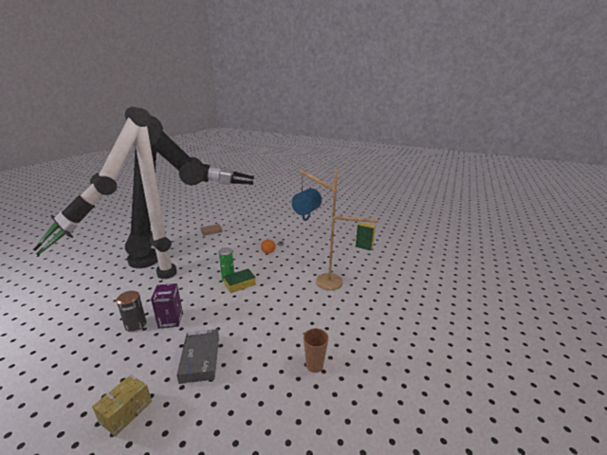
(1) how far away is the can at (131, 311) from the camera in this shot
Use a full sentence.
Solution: From the lens, the can at (131, 311) is about 98.1 cm away.
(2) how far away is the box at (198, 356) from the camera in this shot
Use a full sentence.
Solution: From the lens, the box at (198, 356) is about 88.8 cm away.
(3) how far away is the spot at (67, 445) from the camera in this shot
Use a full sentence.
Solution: From the lens, the spot at (67, 445) is about 70.9 cm away.
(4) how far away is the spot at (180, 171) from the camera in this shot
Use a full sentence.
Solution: From the lens, the spot at (180, 171) is about 127.4 cm away.
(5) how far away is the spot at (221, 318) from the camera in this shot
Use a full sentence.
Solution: From the lens, the spot at (221, 318) is about 107.8 cm away.
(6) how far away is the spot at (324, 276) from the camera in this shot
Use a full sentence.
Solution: From the lens, the spot at (324, 276) is about 129.1 cm away.
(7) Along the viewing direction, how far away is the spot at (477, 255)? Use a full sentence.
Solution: The range from the camera to the spot at (477, 255) is 148.7 cm.
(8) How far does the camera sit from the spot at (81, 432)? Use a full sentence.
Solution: By my estimate, the spot at (81, 432) is 73.3 cm from the camera.
